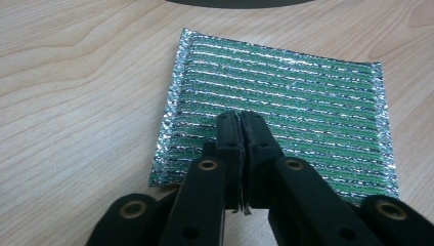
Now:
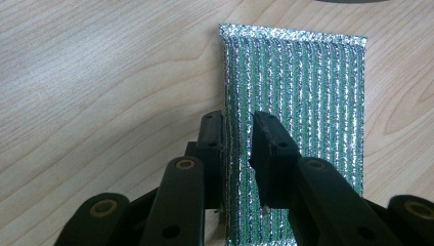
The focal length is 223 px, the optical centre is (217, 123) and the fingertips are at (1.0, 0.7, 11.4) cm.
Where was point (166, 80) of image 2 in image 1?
[39, 61]
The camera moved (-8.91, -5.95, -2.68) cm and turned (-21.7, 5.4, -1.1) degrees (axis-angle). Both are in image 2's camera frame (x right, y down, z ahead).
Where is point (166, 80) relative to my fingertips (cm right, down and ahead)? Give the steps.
Same point in image 1: (39, 61)
Lens distortion: small
Without the rotation = (39, 61) rotated by (21.7, -5.4, 1.1) degrees = (-44, -65)
Shift in x = -44 − 166 = -210 px
Pixels from centre = -44 − 217 = -261 px
Depth = (focal length × move right − pixels from centre × move ahead) ÷ shift = (223 × (-8.91) − (-261) × (-2.68)) ÷ (-210) = (-1986.93 − 699.48) ÷ (-210) = -2686.41 ÷ (-210) = 12.8 cm
Right of the camera = (x − centre x) × depth ÷ focal length = (166 − 217) × 12.8 ÷ 223 = -2.9 cm
Down from the camera = (y − centre y) × depth ÷ focal length = (80 − 123) × 12.8 ÷ 223 = -2.5 cm
From the fingertips = (right, down, depth) − fingertips = (-2.9, -2.5, 12.8) − (1.0, 0.7, 11.4) = (-3.9, -3.2, 1.4) cm
Would the fingertips close on that exact spot? no
